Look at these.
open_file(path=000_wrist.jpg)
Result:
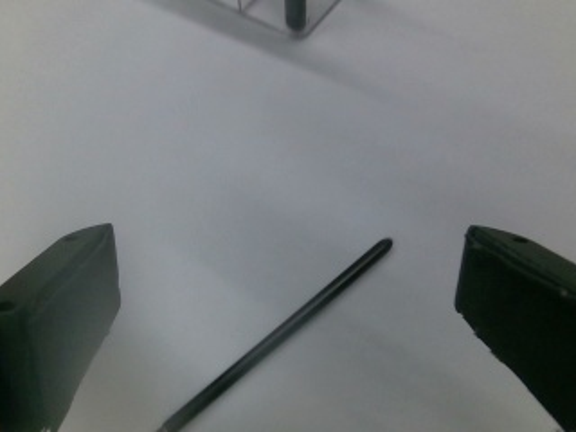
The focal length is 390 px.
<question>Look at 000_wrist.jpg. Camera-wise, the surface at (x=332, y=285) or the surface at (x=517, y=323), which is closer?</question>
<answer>The surface at (x=517, y=323).</answer>
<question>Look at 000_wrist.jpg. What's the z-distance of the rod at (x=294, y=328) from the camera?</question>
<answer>6.2in.</answer>
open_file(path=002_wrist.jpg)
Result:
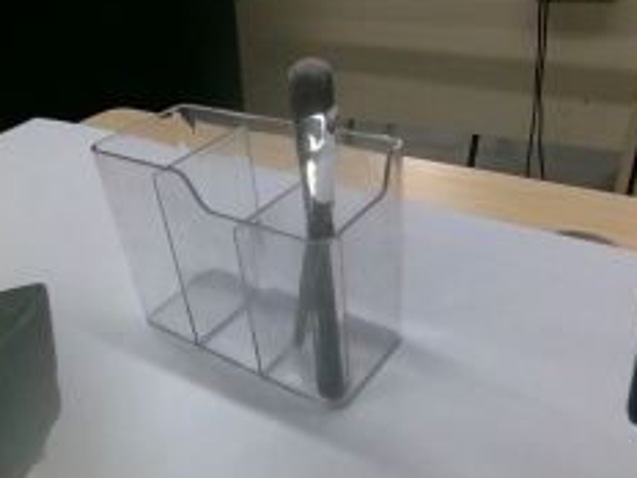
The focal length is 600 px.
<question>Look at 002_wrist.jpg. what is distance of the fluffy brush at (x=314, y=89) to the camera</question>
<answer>9.8in.</answer>
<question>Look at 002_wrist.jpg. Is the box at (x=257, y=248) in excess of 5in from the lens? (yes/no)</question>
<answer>Yes.</answer>
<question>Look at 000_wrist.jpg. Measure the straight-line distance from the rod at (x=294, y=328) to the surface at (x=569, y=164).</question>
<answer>5.7in.</answer>
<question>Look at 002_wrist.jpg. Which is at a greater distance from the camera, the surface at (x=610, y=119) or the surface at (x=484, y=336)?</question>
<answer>The surface at (x=610, y=119).</answer>
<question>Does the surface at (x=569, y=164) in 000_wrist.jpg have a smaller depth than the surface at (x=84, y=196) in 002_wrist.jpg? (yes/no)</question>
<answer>Yes.</answer>
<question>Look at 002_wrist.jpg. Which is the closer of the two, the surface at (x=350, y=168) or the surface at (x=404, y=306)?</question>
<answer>The surface at (x=350, y=168).</answer>
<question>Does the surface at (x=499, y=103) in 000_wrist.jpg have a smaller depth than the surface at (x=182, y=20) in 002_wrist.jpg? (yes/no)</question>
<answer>Yes.</answer>
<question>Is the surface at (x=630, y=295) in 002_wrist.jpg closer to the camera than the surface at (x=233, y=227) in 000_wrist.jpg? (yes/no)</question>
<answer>No.</answer>
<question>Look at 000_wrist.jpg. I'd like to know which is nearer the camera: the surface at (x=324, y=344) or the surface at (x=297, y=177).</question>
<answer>The surface at (x=324, y=344).</answer>
